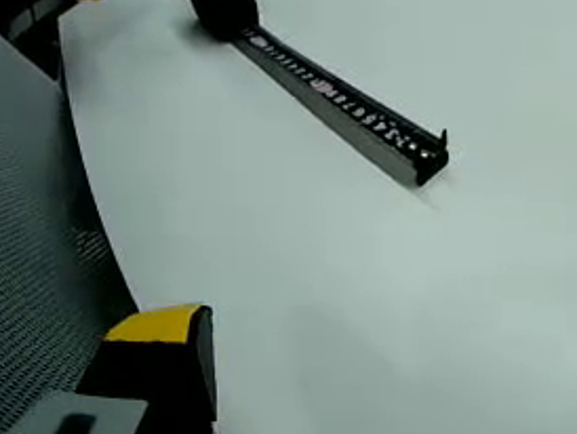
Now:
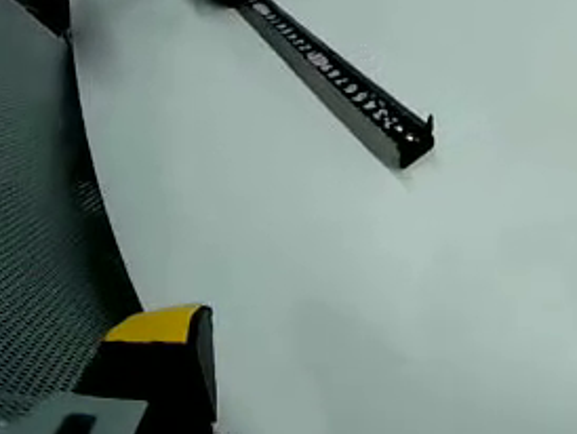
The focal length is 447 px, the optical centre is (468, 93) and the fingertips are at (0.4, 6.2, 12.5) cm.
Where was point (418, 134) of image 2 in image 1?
[432, 150]
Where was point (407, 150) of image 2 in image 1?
[423, 167]
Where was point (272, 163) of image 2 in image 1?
[281, 189]
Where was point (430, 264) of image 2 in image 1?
[439, 278]
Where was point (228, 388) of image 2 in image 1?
[228, 394]
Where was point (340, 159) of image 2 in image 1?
[348, 179]
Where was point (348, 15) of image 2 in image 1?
[347, 43]
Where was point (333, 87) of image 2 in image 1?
[340, 111]
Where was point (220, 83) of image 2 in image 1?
[221, 115]
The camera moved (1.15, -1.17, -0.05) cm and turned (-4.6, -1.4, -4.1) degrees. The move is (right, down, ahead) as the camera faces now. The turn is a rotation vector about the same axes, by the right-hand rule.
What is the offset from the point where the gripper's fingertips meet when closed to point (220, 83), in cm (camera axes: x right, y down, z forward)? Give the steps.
Match in image 1: (221, 115)
Lens distortion: too large to triangulate
Depth ≈ 28.1 cm
Right of the camera ≈ -17.5 cm
Down from the camera ≈ -0.7 cm
Offset = (right, down, depth) - fingertips = (-17.5, -0.7, 28.1) - (0.4, 6.2, 12.5) = (-17.9, -6.9, 15.6) cm
Would closing now pinch that exact spot? no
